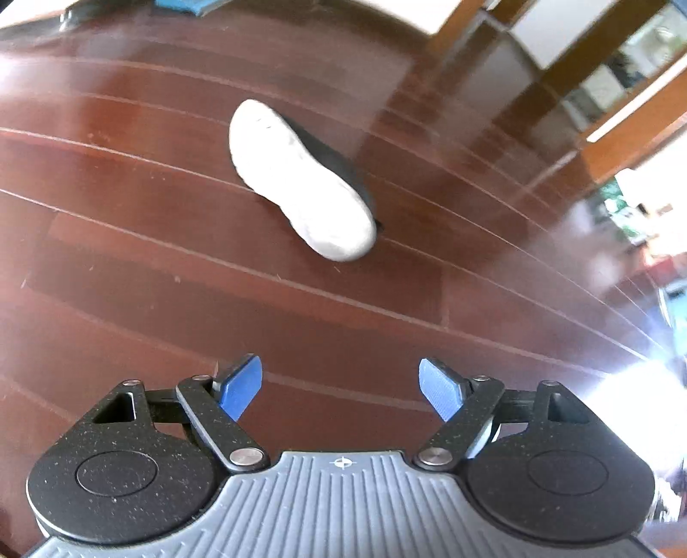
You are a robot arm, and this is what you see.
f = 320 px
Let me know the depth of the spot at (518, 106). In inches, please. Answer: Roughly 40.1 inches.
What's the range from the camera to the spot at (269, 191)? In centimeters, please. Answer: 40.0 centimeters, roughly.
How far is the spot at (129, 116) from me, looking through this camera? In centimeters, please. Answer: Maybe 39.1 centimeters.
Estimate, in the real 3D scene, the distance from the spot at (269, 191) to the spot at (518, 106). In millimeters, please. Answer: Roughly 1192 millimeters.
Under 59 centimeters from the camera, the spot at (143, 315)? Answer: yes
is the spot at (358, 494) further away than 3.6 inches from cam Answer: no
